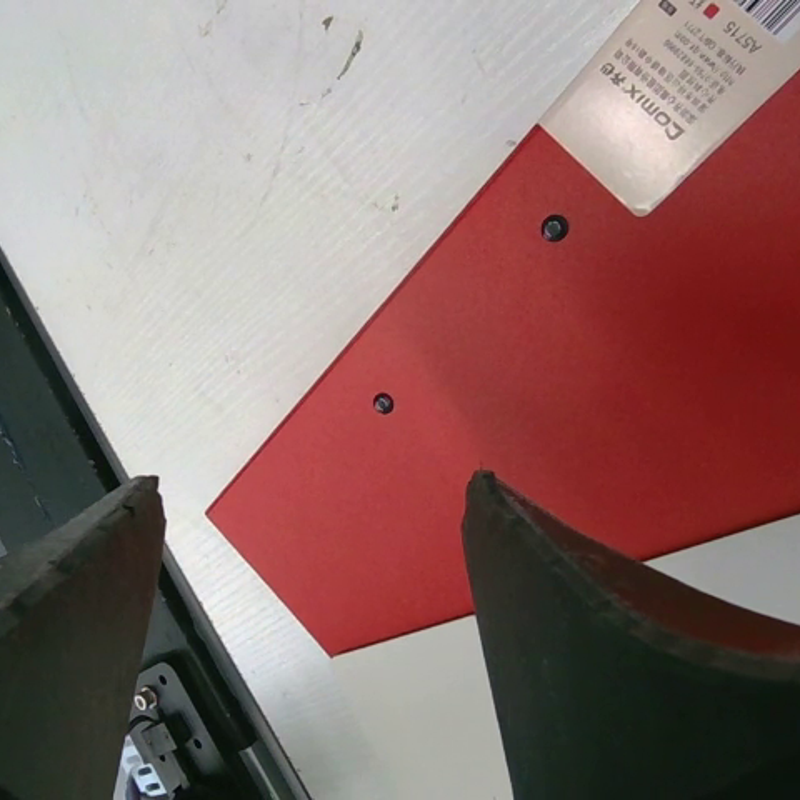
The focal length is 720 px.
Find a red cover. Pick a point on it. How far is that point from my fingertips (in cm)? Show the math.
Where the fingertips would meet: pixel (311, 492), depth ~ 14.9 cm
Red cover: pixel (702, 367), depth ~ 20.3 cm
Forward = object depth - fingertip depth = 20.3 - 14.9 = 5.4 cm
Right of the fingertips ~ 11.1 cm
Down from the fingertips ~ -2.9 cm
Straight-line distance = sqrt(forward**2 + right**2 + down**2) = sqrt(5.4**2 + 11.1**2 + (-2.9)**2) = 12.7 cm
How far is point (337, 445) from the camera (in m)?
0.28
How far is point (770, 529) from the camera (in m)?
0.20
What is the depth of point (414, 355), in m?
0.25
